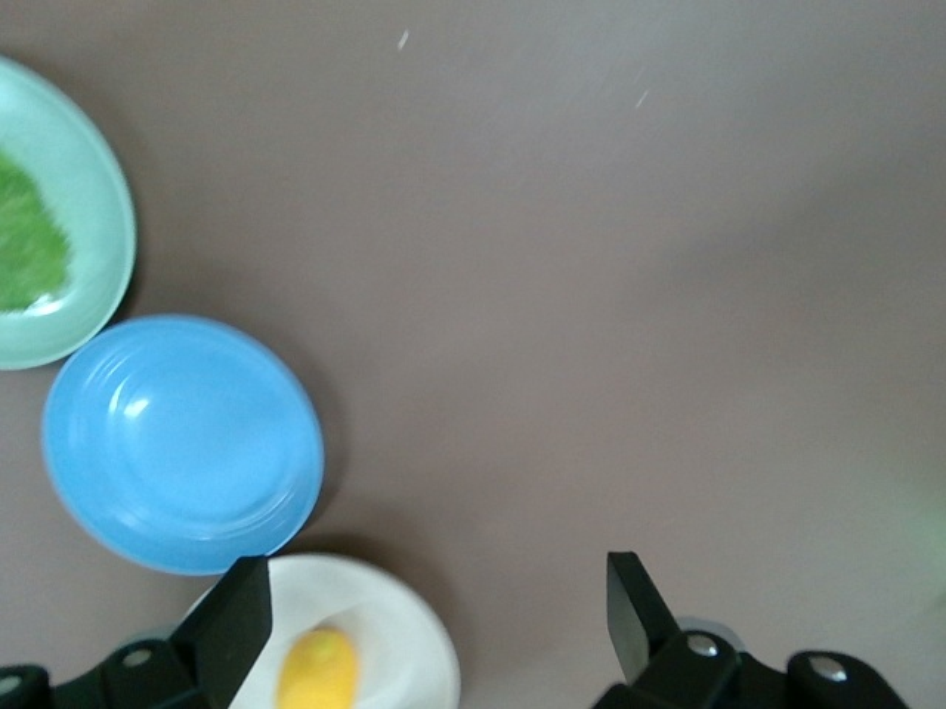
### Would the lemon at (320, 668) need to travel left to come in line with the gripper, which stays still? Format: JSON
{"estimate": false}

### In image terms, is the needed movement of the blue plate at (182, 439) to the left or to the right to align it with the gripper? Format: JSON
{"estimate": "right"}

